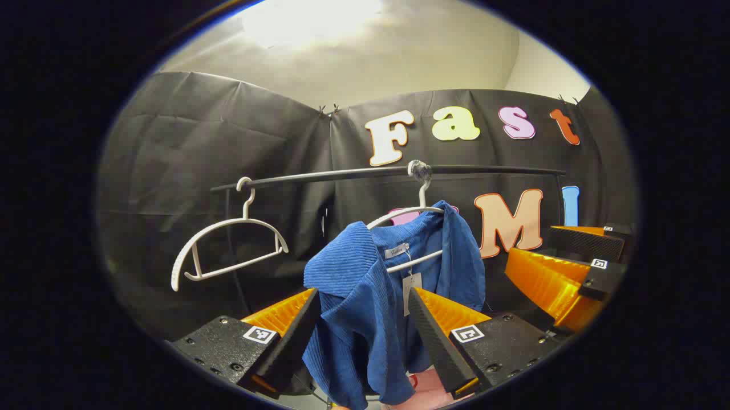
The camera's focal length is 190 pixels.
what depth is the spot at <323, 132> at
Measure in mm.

Roughly 1052 mm.

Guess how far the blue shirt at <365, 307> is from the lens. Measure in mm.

Roughly 147 mm.

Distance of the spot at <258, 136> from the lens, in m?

Roughly 0.615 m.

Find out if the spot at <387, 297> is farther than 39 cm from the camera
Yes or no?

No.

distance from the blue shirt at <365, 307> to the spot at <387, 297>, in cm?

Roughly 3.0 cm.

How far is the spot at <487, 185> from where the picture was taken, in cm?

Roughly 60.4 cm.

